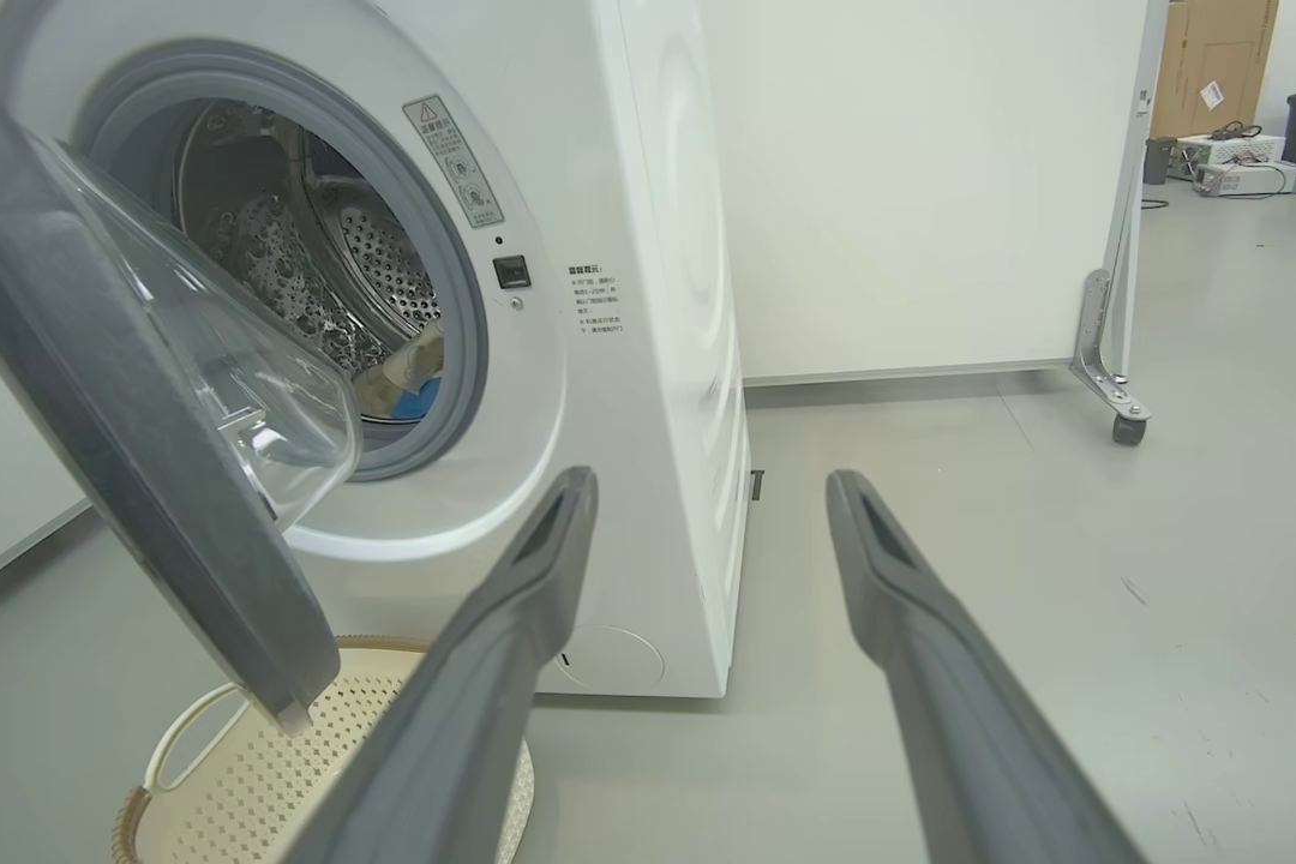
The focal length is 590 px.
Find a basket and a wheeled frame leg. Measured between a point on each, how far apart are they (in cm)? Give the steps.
Basket: pixel (222, 814), depth ≈ 49.9 cm
Wheeled frame leg: pixel (1086, 367), depth ≈ 99.3 cm
Gap across the image ≈ 118.8 cm
Depth gap = 99.3 - 49.9 = 49.4 cm
Total distance = √(gap across the image² + depth gap²) = √(118.8² + 49.4²) = 128.7 cm
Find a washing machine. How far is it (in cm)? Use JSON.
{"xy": [430, 163], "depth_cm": 36.7}
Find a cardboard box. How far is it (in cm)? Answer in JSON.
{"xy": [1219, 31], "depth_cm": 234.6}
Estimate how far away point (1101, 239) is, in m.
0.89
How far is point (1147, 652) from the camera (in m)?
0.61
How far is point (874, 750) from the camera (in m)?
0.56
